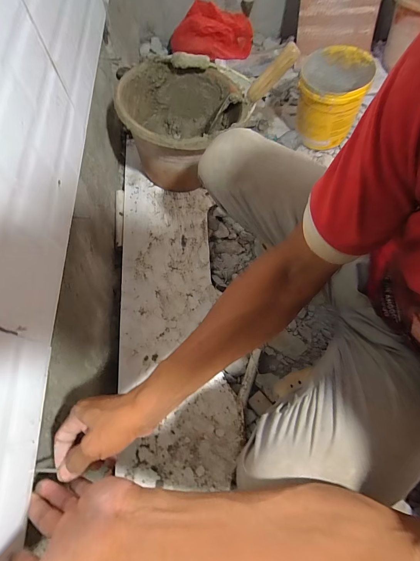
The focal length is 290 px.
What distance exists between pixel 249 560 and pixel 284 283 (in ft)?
0.80

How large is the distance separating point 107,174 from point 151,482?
0.66 meters

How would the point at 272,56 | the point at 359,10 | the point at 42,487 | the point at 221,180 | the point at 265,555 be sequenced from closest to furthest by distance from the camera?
the point at 265,555
the point at 42,487
the point at 221,180
the point at 359,10
the point at 272,56

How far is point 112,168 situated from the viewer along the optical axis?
74.6 cm

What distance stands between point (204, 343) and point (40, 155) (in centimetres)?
34.2

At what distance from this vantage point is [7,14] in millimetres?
337

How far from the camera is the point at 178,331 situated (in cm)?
63.9

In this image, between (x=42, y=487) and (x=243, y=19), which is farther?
(x=243, y=19)

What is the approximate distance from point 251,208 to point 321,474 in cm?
36.9

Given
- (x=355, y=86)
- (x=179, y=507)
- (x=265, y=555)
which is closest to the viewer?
(x=265, y=555)

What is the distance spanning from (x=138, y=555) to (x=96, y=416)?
0.14 m

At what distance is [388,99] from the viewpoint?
199 millimetres

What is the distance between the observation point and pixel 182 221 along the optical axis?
2.459 feet

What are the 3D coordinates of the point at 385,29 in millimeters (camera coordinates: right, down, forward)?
(642, -918, 1060)

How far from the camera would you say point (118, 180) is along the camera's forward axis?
78.2 cm

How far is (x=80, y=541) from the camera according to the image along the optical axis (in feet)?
0.72

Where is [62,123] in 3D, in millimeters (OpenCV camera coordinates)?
(-234, -248, 458)

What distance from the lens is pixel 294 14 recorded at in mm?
1136

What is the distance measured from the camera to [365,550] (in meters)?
0.21

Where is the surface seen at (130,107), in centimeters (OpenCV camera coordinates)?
(-18.3, -39.9, 66.6)

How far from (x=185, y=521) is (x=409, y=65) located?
1.213 ft

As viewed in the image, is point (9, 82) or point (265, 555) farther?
point (9, 82)

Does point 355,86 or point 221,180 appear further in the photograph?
point 355,86
